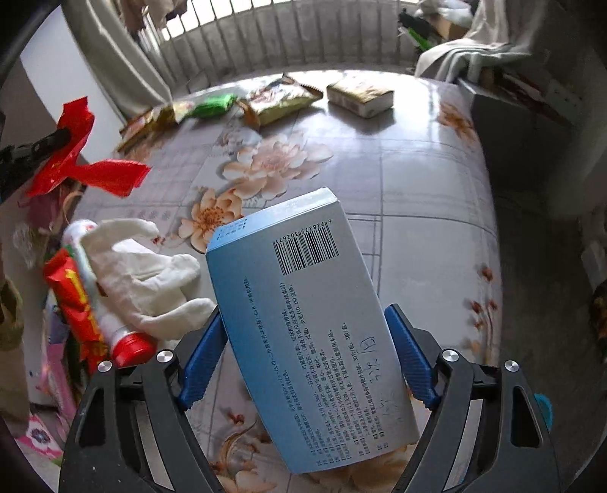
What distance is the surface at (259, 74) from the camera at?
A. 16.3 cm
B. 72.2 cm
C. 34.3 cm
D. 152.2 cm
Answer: D
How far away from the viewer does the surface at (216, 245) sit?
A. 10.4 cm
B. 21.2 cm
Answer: A
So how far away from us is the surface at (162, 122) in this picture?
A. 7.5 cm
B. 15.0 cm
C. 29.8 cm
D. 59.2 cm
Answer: C
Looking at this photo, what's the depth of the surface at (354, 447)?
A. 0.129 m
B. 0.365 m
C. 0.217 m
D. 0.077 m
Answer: D
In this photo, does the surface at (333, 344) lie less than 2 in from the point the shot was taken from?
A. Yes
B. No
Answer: B
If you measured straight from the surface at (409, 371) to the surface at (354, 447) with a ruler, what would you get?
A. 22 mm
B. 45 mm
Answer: B
